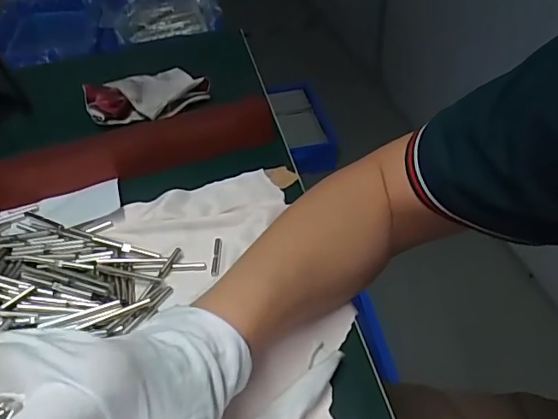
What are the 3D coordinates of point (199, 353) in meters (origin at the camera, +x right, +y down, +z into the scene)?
(-0.035, 0.064, 0.227)

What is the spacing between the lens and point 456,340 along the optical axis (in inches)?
20.32

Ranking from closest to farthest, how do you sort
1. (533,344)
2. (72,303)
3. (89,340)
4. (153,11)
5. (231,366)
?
(89,340) < (231,366) < (72,303) < (533,344) < (153,11)

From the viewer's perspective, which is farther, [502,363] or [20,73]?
[20,73]

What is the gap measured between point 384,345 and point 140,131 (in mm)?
310

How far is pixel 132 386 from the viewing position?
0.609 ft

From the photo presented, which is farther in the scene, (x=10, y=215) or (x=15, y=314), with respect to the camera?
(x=10, y=215)

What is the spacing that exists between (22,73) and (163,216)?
32.6cm

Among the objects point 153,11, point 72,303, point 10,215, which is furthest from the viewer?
point 153,11

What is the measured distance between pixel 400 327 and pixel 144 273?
0.272m

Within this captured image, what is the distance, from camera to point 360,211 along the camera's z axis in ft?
1.046

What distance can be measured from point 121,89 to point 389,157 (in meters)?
0.315

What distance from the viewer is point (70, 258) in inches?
14.51

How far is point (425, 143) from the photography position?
1.046 ft

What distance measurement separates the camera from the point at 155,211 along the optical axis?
412 millimetres

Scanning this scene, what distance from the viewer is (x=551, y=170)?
25.5 centimetres

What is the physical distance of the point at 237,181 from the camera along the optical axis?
437 millimetres

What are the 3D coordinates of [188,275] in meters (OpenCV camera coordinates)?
(-0.065, 0.047, 0.365)

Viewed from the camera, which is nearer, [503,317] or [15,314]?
[15,314]

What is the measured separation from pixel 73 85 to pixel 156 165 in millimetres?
271

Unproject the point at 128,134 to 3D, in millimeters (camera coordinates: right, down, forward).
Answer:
(-129, -64, 437)

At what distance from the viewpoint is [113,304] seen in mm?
338

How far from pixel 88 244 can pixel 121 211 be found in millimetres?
45
